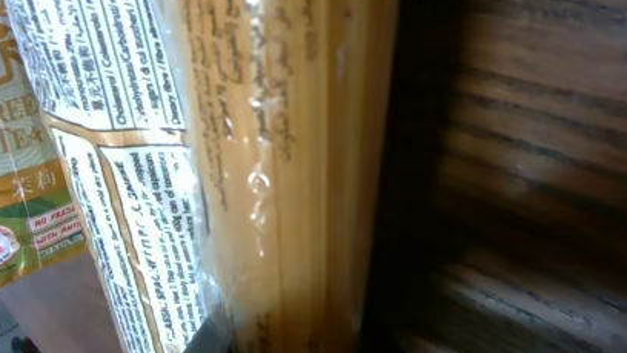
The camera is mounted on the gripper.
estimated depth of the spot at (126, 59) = 83 mm.
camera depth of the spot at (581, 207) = 66 mm.
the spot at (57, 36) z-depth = 88 mm.
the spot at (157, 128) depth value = 90 mm.
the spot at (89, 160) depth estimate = 102 mm.
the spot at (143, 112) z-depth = 89 mm.
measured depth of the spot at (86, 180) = 106 mm.
